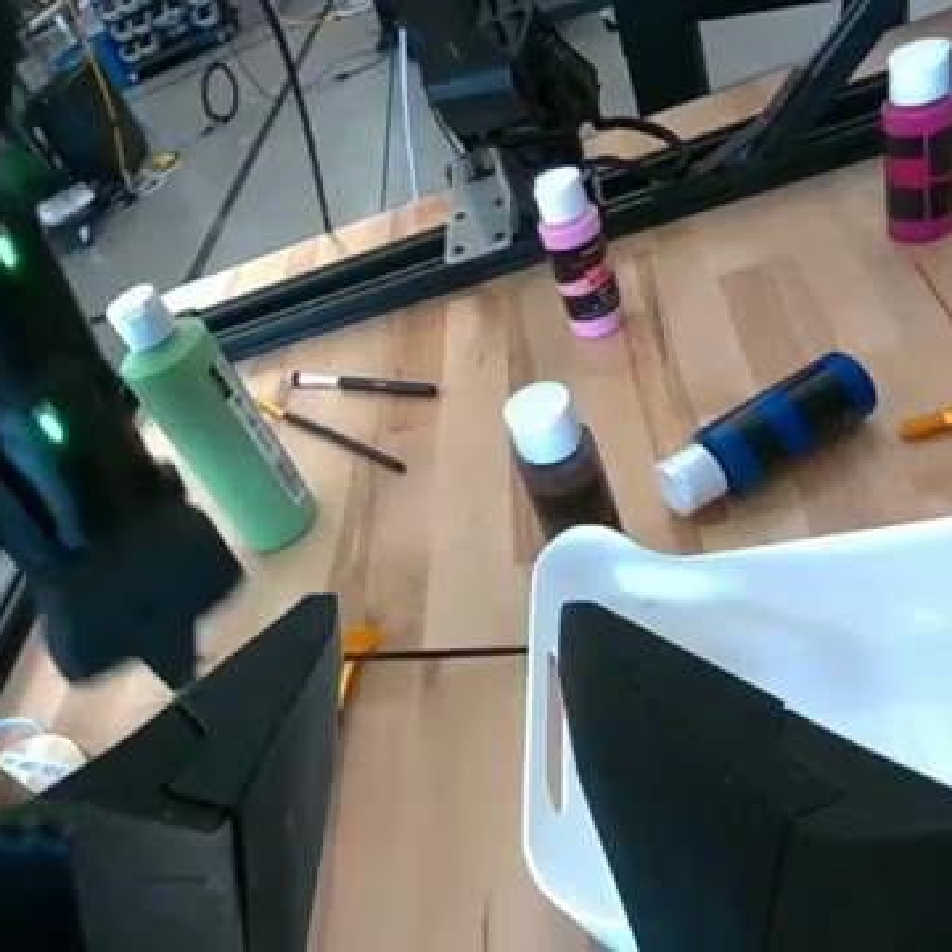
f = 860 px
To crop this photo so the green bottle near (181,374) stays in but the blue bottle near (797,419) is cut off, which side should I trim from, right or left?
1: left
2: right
2: right
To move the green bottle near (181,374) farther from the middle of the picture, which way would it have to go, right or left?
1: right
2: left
2: left
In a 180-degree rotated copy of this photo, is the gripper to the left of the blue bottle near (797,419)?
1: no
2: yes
1: no
